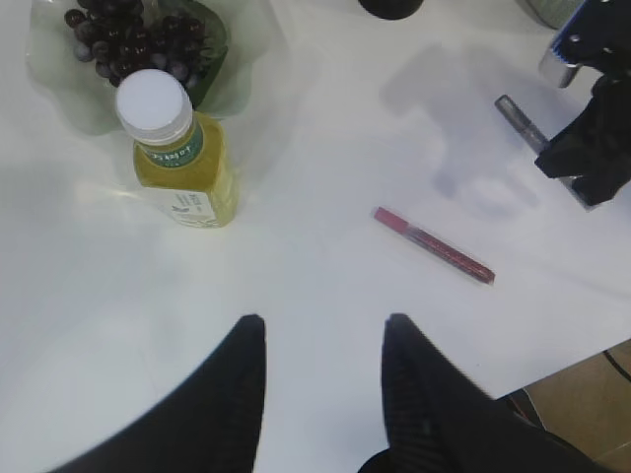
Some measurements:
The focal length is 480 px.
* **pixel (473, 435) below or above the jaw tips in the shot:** below
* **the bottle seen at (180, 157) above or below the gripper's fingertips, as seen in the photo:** above
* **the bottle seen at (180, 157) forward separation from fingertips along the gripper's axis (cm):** 20.6
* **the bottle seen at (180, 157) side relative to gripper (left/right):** left
